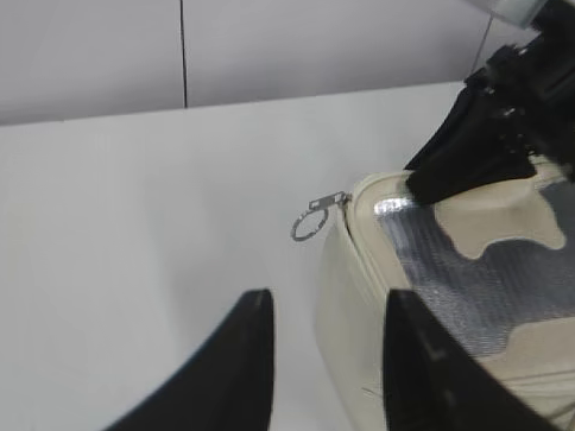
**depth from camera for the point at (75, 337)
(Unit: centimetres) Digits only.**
43.8

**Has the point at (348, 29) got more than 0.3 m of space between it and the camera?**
Yes

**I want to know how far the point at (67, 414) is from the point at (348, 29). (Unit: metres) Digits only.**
0.483

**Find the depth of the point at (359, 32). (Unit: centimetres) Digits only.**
67.0

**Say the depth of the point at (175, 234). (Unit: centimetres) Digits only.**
51.0

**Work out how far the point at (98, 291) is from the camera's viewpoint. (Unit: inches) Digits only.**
18.4

